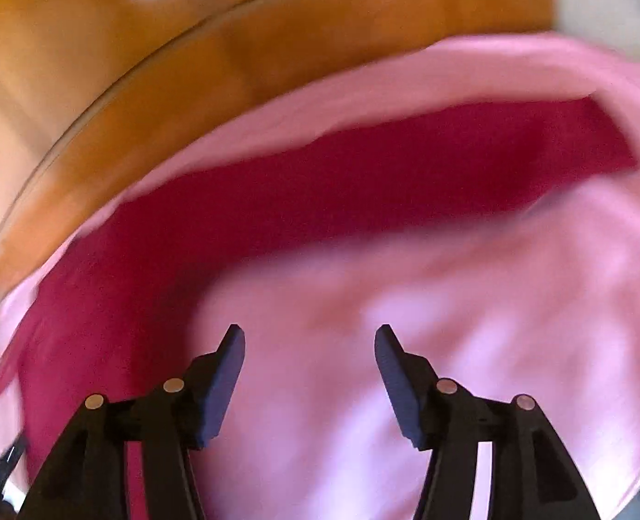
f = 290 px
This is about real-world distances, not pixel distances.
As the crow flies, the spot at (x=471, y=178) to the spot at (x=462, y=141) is 1.6 inches.
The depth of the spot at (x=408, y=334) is 5.1 inches.
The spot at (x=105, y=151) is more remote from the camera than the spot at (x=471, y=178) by 8.8 inches.
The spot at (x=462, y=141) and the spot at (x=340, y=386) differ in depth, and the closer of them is the spot at (x=340, y=386).
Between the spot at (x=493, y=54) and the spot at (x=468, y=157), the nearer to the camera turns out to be the spot at (x=468, y=157).
